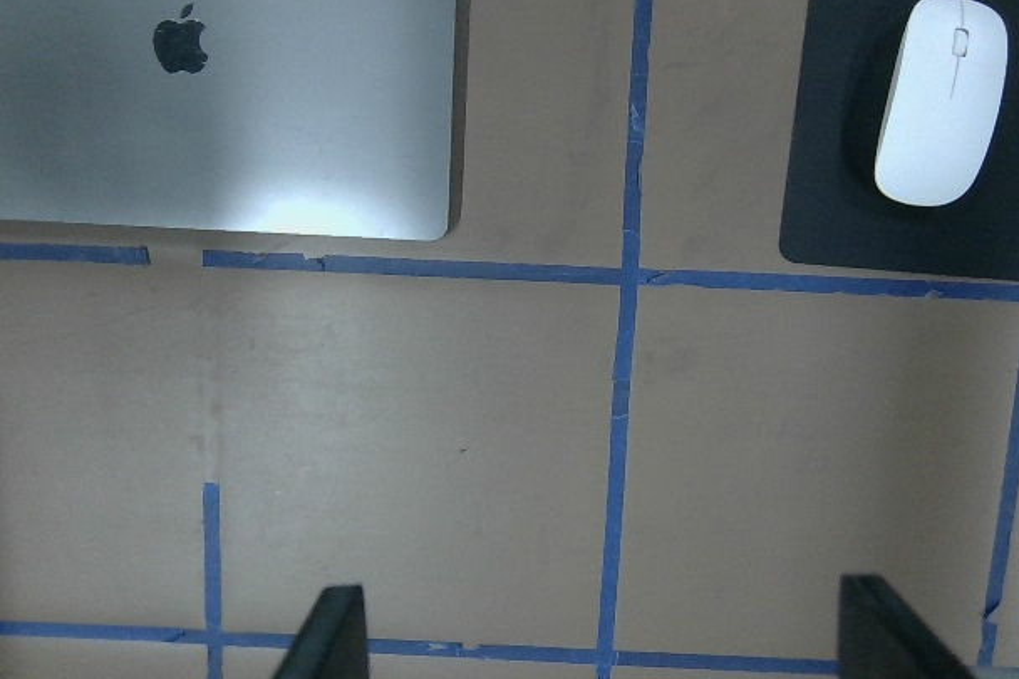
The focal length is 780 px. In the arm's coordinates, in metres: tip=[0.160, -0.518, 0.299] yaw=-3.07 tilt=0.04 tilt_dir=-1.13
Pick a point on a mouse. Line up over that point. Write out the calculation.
Mouse: pixel (942, 99)
Going straight down, the gripper lands at: (569, 376)
Error right in the image ≈ 0.201 m
Error up in the image ≈ 0.150 m
Image right, in the arm's axes = (cos(yaw), sin(yaw)) = (cos(-3.07), sin(-3.07)) = (-0.997, -0.072)
Image up, in the arm's axes = (-sin(yaw), cos(yaw)) = (0.072, -0.997)
Move = error right × image right + error up × image up = 0.201 × (-0.997, -0.072) + 0.150 × (0.072, -0.997) = (-0.190, -0.164) m
Target = tip + move = (0.160, -0.518) + (-0.190, -0.164) = (-0.030, -0.682) m
Length of the move = √((-0.190)² + (-0.164)²) = 0.251 m
Lined up to begin with (within 0.02 m)? 0.251 ≥ 0.02, so no
